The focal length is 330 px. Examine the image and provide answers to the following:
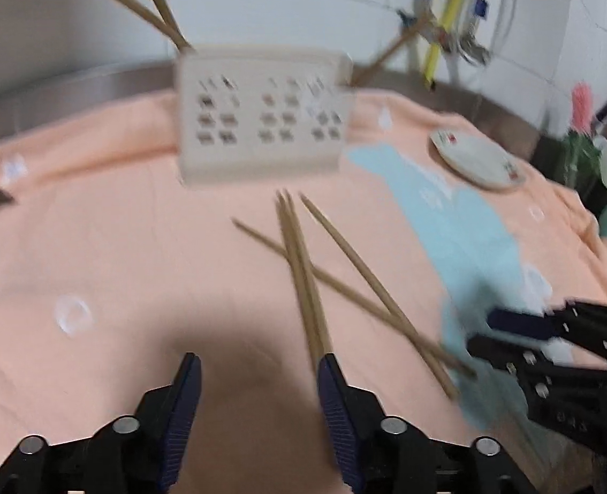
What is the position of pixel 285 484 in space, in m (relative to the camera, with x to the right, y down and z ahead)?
(-0.006, 0.124, 0.141)

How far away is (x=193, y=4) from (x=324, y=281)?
35.9 centimetres

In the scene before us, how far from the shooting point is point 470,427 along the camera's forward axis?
18.3 centimetres

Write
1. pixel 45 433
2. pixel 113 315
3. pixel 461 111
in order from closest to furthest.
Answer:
1. pixel 45 433
2. pixel 113 315
3. pixel 461 111

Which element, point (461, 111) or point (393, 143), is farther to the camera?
point (461, 111)

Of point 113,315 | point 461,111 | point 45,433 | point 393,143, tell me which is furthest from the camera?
point 461,111

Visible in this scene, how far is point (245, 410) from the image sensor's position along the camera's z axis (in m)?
0.17

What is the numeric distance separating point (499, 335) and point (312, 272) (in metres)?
0.17

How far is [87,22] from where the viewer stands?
25.5 centimetres

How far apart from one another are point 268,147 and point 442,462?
12.53 inches

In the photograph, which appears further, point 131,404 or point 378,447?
point 131,404

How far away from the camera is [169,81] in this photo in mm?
339

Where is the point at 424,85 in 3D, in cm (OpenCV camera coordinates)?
(22.9, -29.8, 53.1)

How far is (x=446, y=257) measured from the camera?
316 mm

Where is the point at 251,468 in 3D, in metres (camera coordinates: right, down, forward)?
(-0.024, 0.116, 0.144)

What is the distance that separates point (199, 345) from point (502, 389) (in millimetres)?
233

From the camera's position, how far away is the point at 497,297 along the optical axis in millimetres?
289

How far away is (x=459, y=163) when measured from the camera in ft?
1.53

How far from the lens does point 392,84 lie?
501 millimetres

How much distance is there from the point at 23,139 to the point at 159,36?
0.676ft

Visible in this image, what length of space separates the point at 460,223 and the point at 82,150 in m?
0.46

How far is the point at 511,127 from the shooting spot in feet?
1.89

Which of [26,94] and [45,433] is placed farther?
[26,94]
